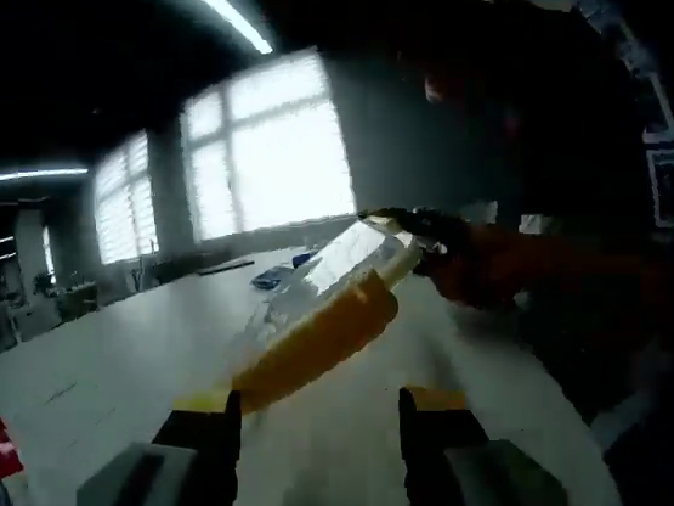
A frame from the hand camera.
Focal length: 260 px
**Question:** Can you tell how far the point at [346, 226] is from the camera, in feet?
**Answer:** 7.1

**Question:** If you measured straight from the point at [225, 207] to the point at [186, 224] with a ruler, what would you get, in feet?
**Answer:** 1.9

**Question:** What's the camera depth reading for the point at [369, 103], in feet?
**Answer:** 6.4

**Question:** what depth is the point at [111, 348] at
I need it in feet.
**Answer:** 1.1

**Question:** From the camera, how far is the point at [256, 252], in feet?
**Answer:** 7.8

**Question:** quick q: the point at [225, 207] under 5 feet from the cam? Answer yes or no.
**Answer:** No

